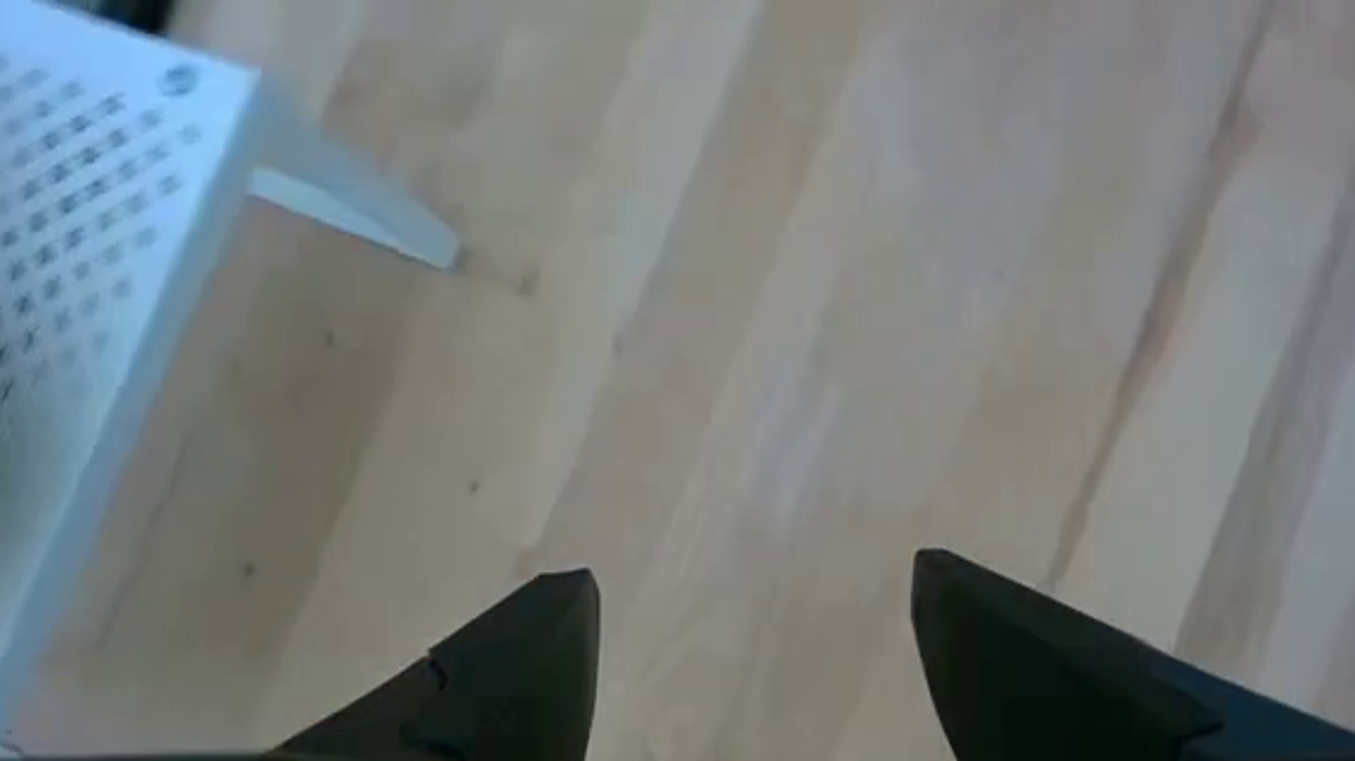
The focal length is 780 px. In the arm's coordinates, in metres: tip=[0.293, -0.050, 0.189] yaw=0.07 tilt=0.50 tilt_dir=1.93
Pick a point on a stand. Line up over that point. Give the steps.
Stand: pixel (42, 291)
Spot straight below the gripper: (785, 558)
Offset right in the picture ≈ -0.213 m
Offset up in the picture ≈ 0.081 m
Picture right, in the arm's axes = (cos(yaw), sin(yaw)) = (cos(0.07), sin(0.07)) = (0.998, 0.070)
Picture up, in the arm's axes = (-sin(yaw), cos(yaw)) = (-0.070, 0.998)
Move = offset right · picture right + offset up · picture up = -0.213 · (0.998, 0.070) + 0.081 · (-0.070, 0.998) = (-0.218, 0.066) m
Target = tip + move = (0.293, -0.050) + (-0.218, 0.066) = (0.075, 0.016) m
Distance to move = √((-0.218)² + 0.066²) = 0.228 m
Lined up to begin with (within 0.02 m)? 0.228 ≥ 0.02, so no
